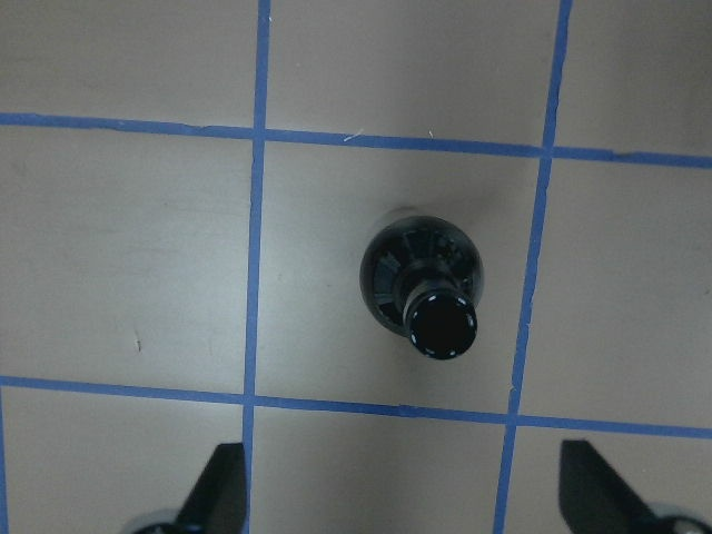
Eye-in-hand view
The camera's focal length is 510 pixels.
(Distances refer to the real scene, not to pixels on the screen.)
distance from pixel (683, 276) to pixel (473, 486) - 265mm
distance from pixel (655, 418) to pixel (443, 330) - 343mm
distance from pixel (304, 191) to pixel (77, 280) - 221mm
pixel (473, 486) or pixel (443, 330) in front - pixel (443, 330)
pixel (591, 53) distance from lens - 414mm
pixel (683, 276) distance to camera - 441mm
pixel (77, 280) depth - 461mm
